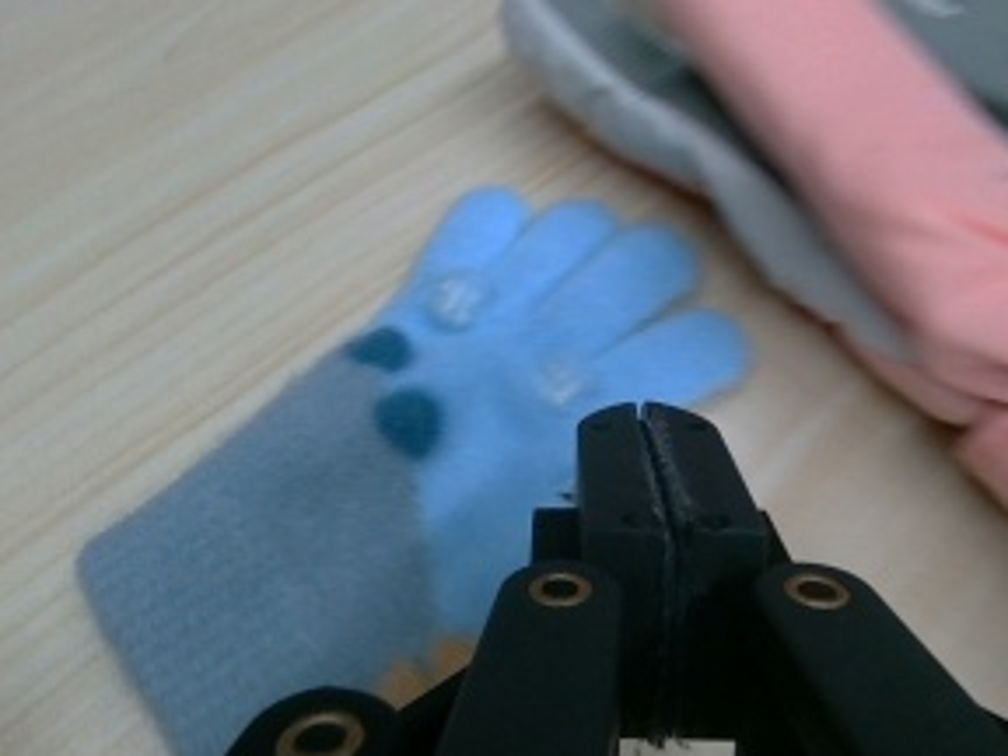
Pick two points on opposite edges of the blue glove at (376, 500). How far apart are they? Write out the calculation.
Real size ~ 14.1 cm
Endpoints: (151, 707), (670, 231)
Apparent size = sqrt((670 - 151)**2 + (707 - 231)**2) = 704 px
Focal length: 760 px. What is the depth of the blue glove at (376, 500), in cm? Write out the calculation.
Depth = focal length * real size / apparent size = 760 * 14.1 / 704 = 15.2 cm
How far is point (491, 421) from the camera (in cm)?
14.9
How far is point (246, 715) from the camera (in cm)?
13.0
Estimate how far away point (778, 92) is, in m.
0.131
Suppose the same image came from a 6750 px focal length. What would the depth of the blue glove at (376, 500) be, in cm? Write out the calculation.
Depth = focal length * real size / apparent size = 6750 * 14.1 / 704 = 135.2 cm
